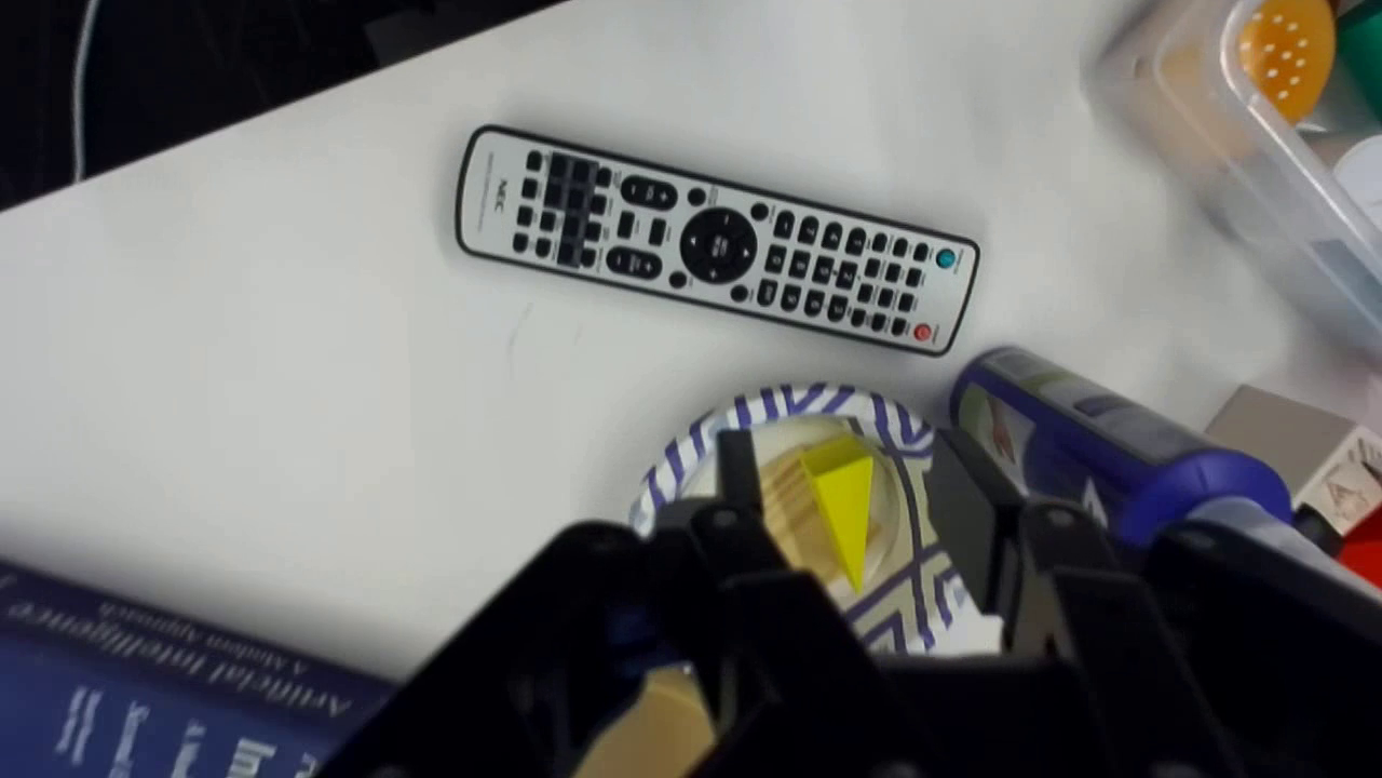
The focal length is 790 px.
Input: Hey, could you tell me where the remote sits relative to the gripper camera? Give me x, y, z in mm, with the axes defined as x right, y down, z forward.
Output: (-47, -70, 310)
